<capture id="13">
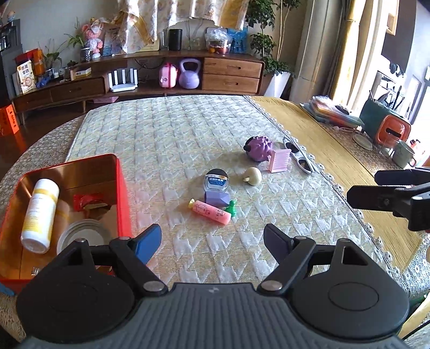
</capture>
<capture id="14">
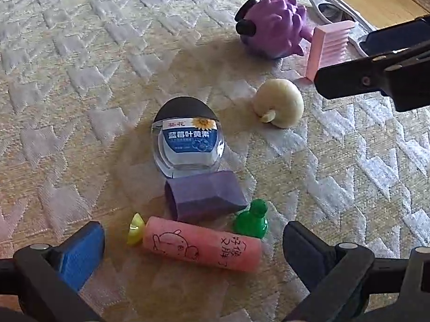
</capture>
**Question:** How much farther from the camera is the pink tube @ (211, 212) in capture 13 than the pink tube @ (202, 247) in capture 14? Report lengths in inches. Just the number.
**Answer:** 4.8

